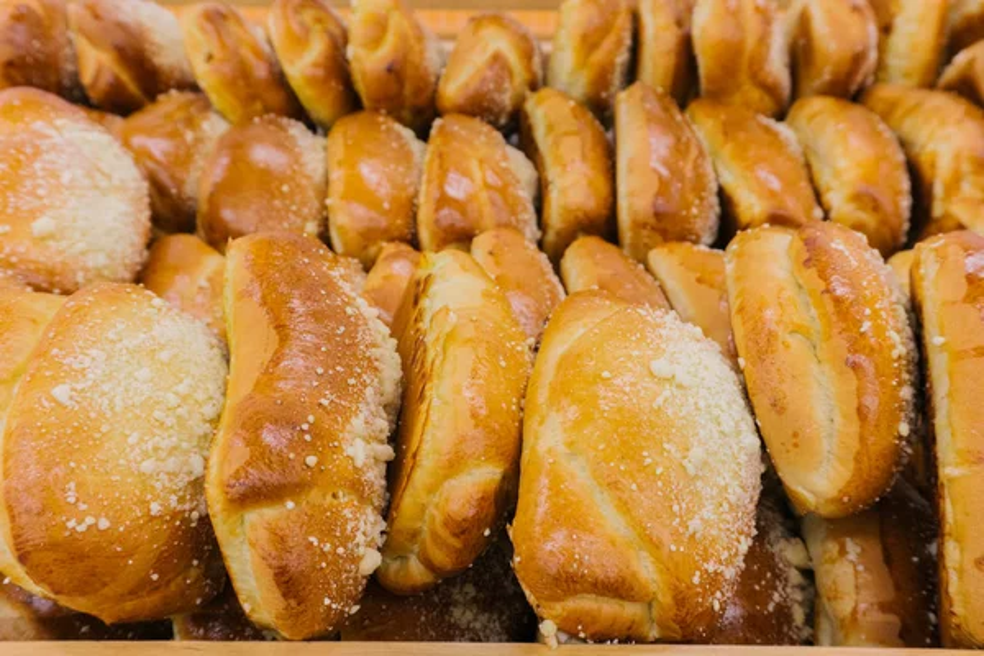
The actual distance between the spot at pixel x=277, y=320 and the baked bun at x=302, y=437 is close to 1.6 inches.
The z-distance from the camera to the baked bun at x=302, y=437 is 11.3 inches.
The camera sees the spot at pixel x=277, y=320 at a depth of 12.0 inches.
In camera coordinates, the spot at pixel x=10, y=412 has a depth of 11.5 inches.
In camera coordinates, the spot at pixel x=717, y=476 has a depth of 12.0 inches.
The estimated depth of the spot at pixel x=848, y=335 from the camera is 12.6 inches.
